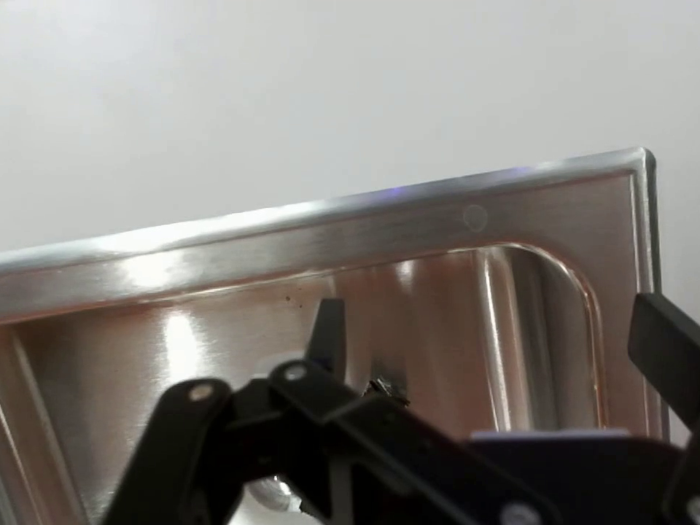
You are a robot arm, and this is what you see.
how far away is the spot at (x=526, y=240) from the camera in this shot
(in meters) 0.250 meters
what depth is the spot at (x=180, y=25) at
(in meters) 0.249 meters
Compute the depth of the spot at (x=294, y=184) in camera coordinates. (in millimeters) 261 millimeters
